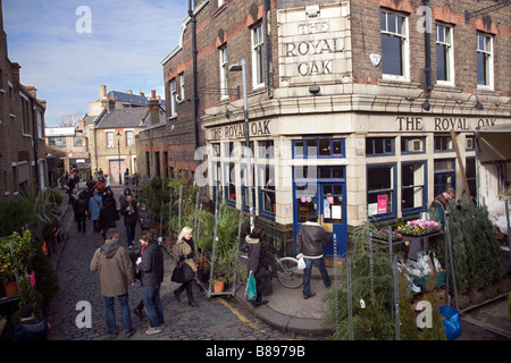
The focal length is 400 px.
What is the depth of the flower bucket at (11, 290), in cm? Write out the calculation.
Opposite edges: (11, 281), (11, 297)
Physical size: about 25.0 cm
Size in pixels = 297 - 281 = 16 px
Distance from the camera = focal length * physical size / size in pixels = 400 * 25.0 / 16 = 625.0 cm
